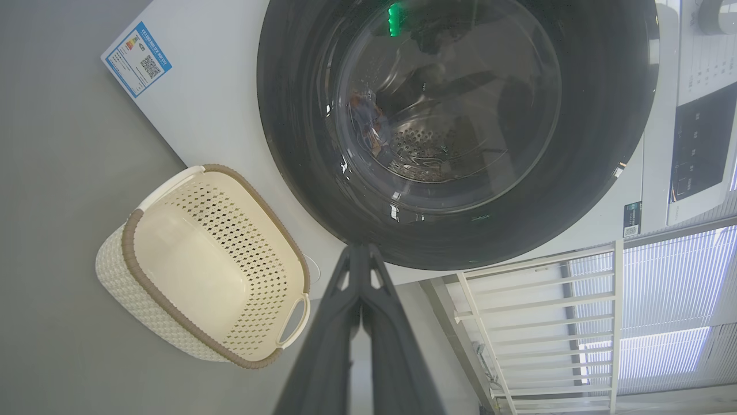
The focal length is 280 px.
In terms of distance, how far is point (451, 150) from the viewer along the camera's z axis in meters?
0.410

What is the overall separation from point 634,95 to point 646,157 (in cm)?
13.1

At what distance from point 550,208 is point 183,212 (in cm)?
56.7

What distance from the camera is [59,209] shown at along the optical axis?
1.125ft

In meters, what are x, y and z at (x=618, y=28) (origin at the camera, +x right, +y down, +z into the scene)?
(0.234, -0.162, 0.249)

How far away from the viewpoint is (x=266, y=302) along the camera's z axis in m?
0.520

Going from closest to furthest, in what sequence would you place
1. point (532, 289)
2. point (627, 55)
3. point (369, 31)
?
point (627, 55), point (369, 31), point (532, 289)

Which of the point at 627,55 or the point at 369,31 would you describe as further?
the point at 369,31

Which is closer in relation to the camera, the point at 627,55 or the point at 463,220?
the point at 627,55

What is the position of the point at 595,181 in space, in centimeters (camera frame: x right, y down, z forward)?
(27.4, -2.4, 33.3)

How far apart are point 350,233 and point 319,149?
5.45 inches

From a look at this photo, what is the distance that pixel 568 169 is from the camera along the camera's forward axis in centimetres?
34.5

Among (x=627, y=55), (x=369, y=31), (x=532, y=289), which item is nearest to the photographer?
(x=627, y=55)

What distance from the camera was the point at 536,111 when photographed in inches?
13.29

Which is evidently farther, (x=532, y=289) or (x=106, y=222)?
(x=532, y=289)

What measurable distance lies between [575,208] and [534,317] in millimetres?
1538

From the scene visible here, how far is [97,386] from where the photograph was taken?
319mm

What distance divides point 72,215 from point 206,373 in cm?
30.2

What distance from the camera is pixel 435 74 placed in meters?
0.365

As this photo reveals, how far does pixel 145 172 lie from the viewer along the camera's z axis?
1.501ft

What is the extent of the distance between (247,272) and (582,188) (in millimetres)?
568

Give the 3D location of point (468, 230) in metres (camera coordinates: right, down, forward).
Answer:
(0.149, 0.044, 0.420)

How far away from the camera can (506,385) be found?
191.5cm
